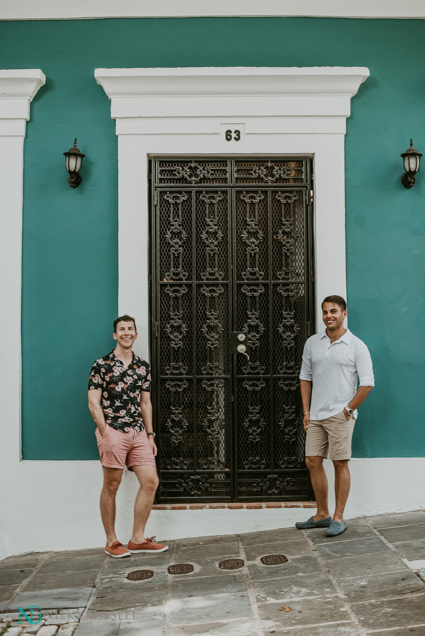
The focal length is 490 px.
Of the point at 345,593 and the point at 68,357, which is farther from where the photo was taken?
the point at 68,357

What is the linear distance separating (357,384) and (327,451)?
0.71 metres

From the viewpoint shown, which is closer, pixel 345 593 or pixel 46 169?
pixel 345 593

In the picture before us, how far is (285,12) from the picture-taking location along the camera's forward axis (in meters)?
4.64

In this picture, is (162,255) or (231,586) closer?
(231,586)

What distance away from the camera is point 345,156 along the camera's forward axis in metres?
4.65

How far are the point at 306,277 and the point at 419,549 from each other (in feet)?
7.98

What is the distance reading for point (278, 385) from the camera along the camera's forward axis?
4.63 metres

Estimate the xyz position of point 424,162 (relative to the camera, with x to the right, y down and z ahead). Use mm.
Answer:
(2035, -1495, 4707)

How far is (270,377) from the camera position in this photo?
15.1 feet

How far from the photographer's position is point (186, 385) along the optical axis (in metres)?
4.62

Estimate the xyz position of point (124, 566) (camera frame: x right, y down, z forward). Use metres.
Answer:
(-0.71, 1.99, 3.93)

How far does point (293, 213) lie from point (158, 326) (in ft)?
5.51

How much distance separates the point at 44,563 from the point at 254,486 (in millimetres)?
1957

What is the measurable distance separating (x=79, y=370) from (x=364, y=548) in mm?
2881

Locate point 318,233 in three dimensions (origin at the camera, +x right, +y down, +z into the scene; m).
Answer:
(0.99, -0.79, 4.58)

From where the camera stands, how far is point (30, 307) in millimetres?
4633

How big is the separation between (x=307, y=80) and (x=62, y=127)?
2344 millimetres

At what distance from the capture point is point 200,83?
4562 millimetres

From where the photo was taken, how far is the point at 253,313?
182 inches

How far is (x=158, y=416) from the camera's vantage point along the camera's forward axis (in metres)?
4.61
